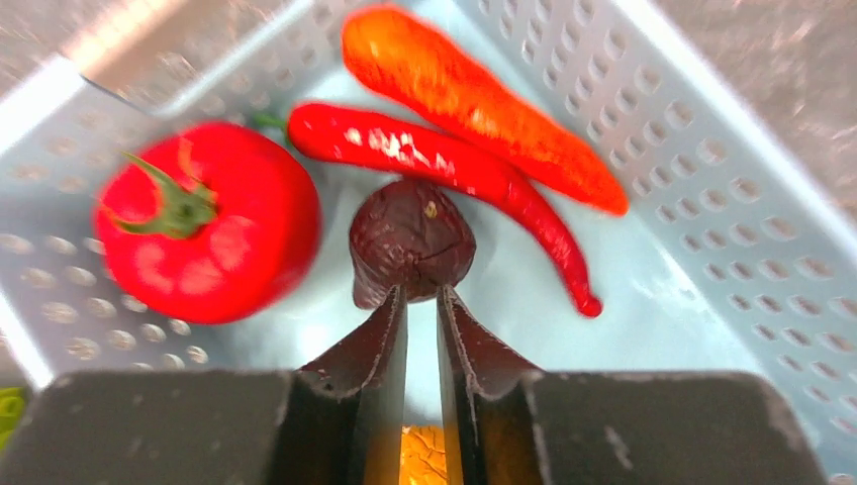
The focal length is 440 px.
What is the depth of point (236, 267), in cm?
15.1
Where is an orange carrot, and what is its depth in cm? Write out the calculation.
Location: (405, 61)
Edge pixels: (345, 26), (612, 174)
Size in the image = sqrt((612 - 345)^2 + (174 - 26)^2) = 305 px
Actual size: about 12.5 cm
Depth = focal length * actual size / size in the image = 440 * 12.5 / 305 = 18.0 cm
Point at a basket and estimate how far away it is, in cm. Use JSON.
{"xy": [724, 275], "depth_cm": 17.1}
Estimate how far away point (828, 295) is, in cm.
13.1
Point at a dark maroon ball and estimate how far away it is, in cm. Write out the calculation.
Location: (411, 243)
Edge pixels: (401, 180), (419, 301)
Size in the image = sqrt((419 - 401)^2 + (301 - 180)^2) = 122 px
Actual size: about 4.8 cm
Depth = focal length * actual size / size in the image = 440 * 4.8 / 122 = 17.3 cm
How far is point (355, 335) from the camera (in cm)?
9.8
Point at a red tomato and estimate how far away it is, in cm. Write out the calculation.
Location: (209, 221)
Edge pixels: (117, 278), (304, 171)
Size in the image = sqrt((304 - 117)^2 + (278 - 171)^2) = 215 px
Actual size: about 7.6 cm
Depth = focal length * actual size / size in the image = 440 * 7.6 / 215 = 15.6 cm
